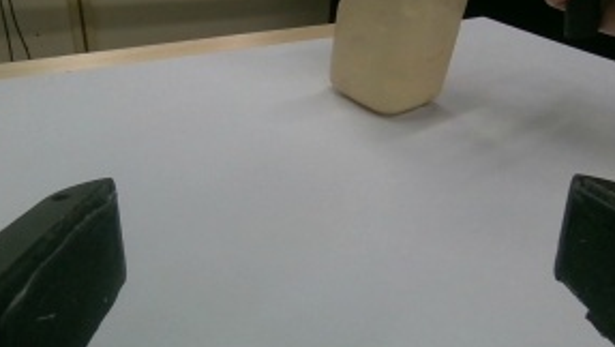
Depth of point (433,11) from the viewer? 34.1 cm
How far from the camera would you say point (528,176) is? 33.3 cm
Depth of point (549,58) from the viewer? 57.1 cm
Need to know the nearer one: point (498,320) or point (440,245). point (498,320)
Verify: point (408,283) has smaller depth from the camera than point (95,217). no
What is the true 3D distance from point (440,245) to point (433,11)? 17.8 cm
